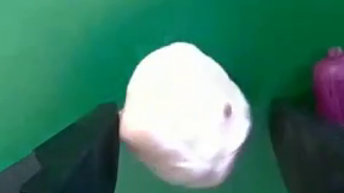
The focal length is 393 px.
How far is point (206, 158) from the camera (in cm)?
9.8
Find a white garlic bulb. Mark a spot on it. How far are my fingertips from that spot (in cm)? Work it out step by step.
Where the fingertips would meet: pixel (193, 122), depth ≈ 11.0 cm
White garlic bulb: pixel (185, 113), depth ≈ 9.7 cm
Forward = object depth − fingertip depth = 9.7 − 11.0 = -1.3 cm
Right of the fingertips ≈ -0.3 cm
Down from the fingertips ≈ -0.4 cm
Straight-line distance = √(forward² + right² + down²) = √((-1.3)² + (-0.3)² + (-0.4)²) = 1.4 cm
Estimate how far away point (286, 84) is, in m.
0.104
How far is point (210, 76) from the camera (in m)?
0.099
